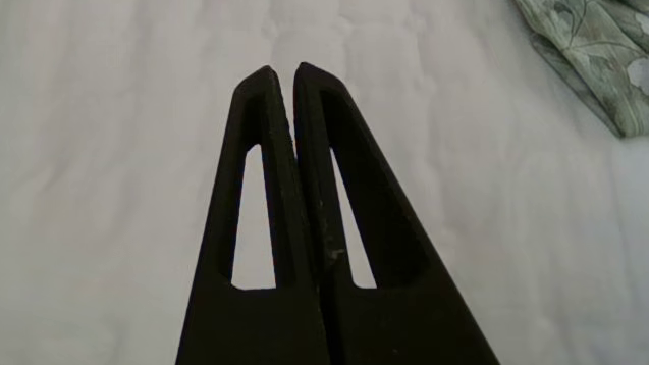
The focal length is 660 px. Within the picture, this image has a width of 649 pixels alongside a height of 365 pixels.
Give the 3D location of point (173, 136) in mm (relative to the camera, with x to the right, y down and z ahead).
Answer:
(-129, -39, 550)

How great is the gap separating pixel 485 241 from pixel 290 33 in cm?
24.2

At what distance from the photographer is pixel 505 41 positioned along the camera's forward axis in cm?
60.0

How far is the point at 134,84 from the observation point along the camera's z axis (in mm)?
565

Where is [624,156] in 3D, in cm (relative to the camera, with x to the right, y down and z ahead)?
(23.4, -2.2, 56.5)

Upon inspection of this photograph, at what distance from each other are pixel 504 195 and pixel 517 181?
16 millimetres

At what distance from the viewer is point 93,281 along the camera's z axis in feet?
1.648

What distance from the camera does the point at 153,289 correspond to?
1.653 feet

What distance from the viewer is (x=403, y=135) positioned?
1.845 feet

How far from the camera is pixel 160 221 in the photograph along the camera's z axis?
52.1cm

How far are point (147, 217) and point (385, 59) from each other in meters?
0.247

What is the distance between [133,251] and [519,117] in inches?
13.12

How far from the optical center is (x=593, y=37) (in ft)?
1.873

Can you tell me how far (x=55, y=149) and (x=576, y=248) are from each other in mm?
422

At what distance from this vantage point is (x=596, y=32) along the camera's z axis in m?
0.572

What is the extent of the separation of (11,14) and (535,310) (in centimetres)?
51.6

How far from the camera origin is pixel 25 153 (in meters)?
0.534

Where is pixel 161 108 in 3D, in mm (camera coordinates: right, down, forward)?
(-142, -63, 558)
